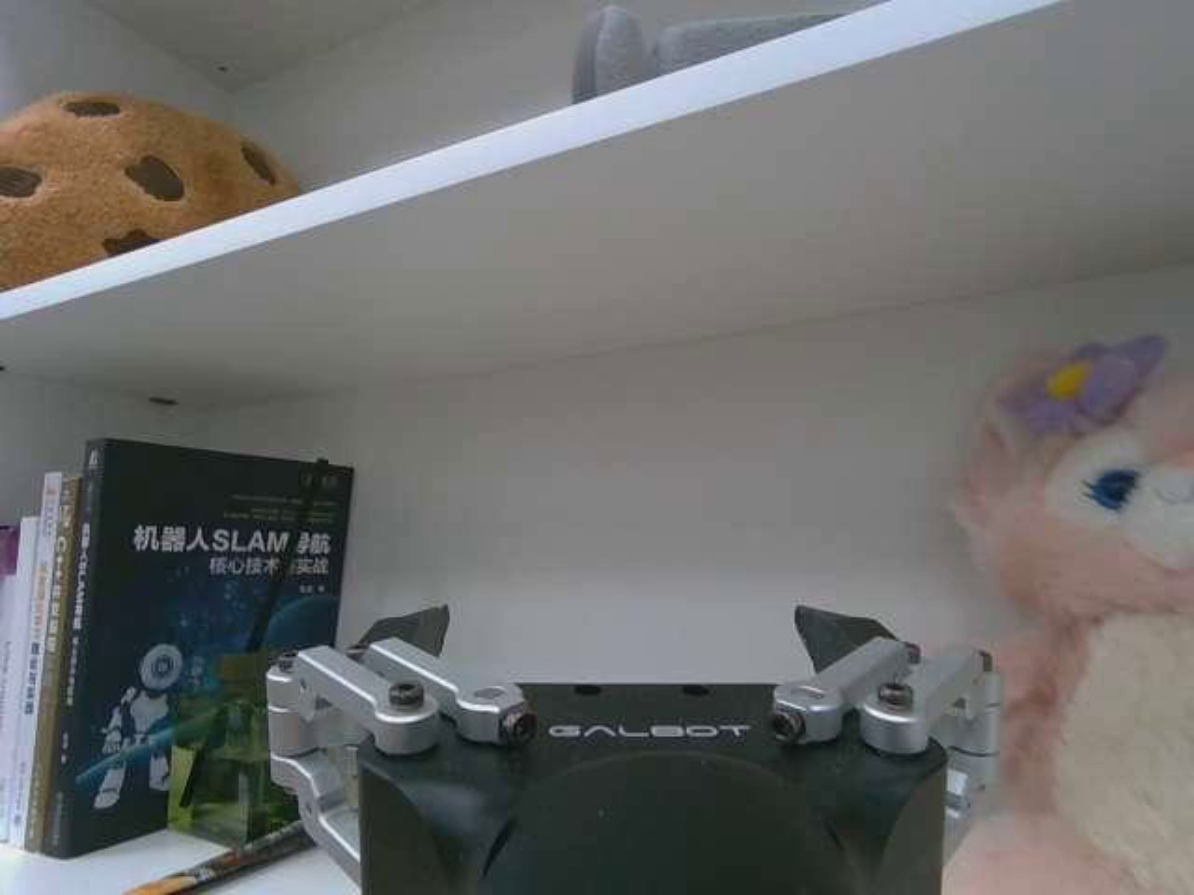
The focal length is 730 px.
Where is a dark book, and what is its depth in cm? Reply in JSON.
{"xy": [68, 498], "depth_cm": 48.3}
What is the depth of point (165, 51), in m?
0.702
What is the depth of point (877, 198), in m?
0.305
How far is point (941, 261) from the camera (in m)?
0.369
